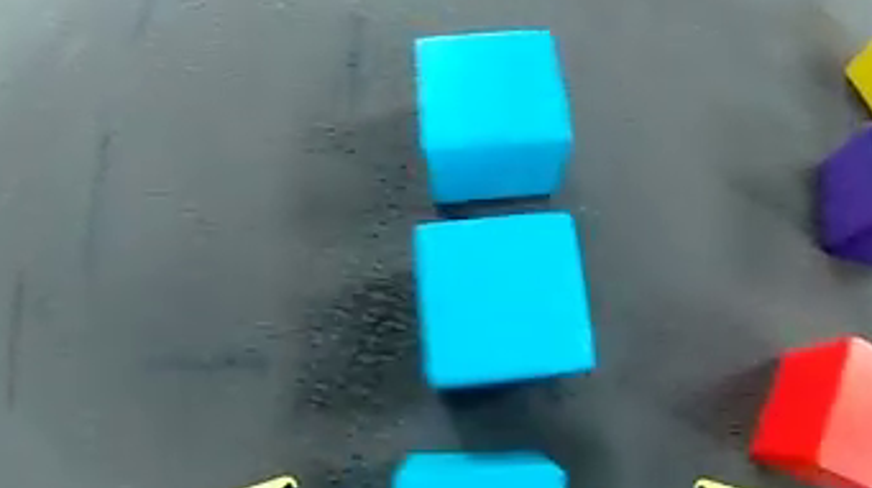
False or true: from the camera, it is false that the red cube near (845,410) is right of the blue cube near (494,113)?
false
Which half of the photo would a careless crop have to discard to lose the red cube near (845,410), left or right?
right
